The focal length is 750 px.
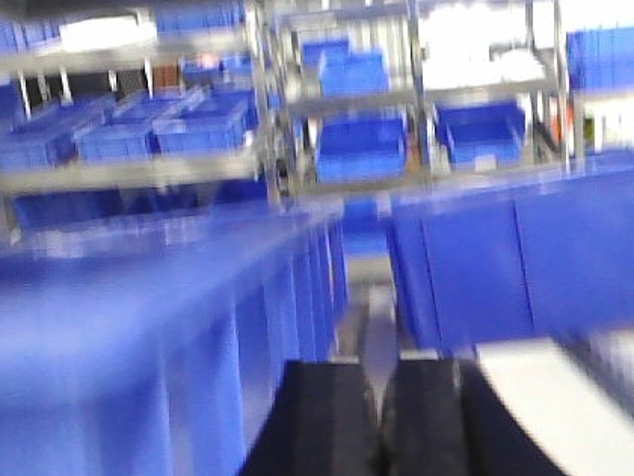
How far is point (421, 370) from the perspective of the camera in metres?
0.110

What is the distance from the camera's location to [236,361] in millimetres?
345

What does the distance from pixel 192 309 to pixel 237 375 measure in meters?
0.056

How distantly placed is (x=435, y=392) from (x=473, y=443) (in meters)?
0.013

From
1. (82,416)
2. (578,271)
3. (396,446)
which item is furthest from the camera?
(578,271)

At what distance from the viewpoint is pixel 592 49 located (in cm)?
226.4

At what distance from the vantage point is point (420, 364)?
0.366ft

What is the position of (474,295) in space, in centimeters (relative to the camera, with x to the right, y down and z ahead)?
(16.6, 6.1, 78.0)

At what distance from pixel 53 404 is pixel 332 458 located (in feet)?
0.398

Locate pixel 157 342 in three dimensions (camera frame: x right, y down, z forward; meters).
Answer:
(-0.051, 0.033, 0.248)

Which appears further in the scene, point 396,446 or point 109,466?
point 109,466

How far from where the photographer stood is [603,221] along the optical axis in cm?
75.1

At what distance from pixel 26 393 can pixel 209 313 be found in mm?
128

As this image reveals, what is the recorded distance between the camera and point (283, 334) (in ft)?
1.779

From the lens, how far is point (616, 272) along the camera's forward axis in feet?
2.487

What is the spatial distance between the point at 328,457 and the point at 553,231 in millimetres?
710

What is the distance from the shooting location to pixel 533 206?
0.756 m

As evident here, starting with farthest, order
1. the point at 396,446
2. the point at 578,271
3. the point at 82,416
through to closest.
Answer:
the point at 578,271 > the point at 82,416 > the point at 396,446

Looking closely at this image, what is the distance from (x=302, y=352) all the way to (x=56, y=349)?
436 mm

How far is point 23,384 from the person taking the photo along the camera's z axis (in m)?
0.199

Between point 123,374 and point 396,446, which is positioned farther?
point 123,374

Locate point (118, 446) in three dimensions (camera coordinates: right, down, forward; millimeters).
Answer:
(-53, 56, 209)

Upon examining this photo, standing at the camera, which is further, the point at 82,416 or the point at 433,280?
the point at 433,280
